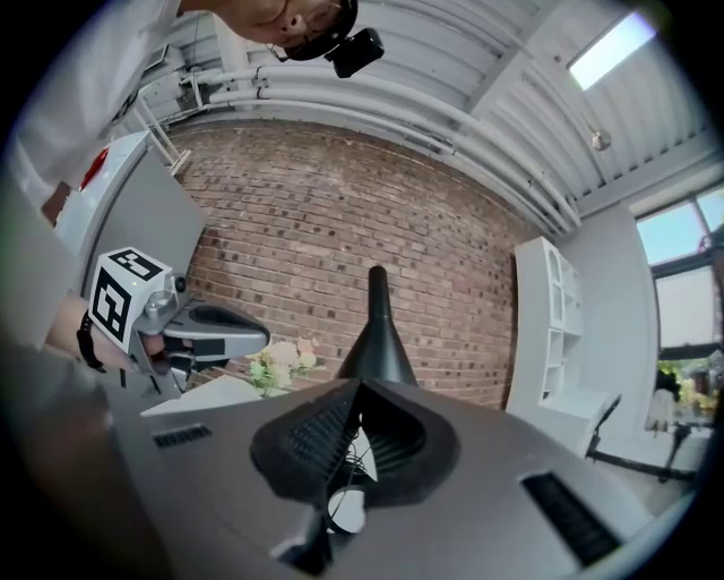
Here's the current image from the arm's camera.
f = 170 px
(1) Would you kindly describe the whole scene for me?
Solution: This is a wide, fisheye view of a room with a brick wall, white ceiling pipes and a bright ceiling light. A person wearing dark headgear leans in from the upper left, and a grey gripper with a black-and-white marker cube is on the left. There are pale flowers and a black cone-shaped object in the middle, with a white shelf unit and a window on the right.
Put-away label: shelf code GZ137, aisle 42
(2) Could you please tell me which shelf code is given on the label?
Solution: Shelf code GZ137
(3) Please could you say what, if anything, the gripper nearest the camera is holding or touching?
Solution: It isn't clear that the nearest gripper is holding anything, though a white object and thin dark cords can be seen through the gap in it.
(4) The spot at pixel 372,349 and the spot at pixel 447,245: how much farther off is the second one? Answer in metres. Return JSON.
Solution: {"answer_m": 0.770}
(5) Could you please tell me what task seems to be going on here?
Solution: A person seems to be working with hand-held grippers, though the exact task isn't clear.
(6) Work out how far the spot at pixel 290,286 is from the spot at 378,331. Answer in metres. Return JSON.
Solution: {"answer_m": 0.634}
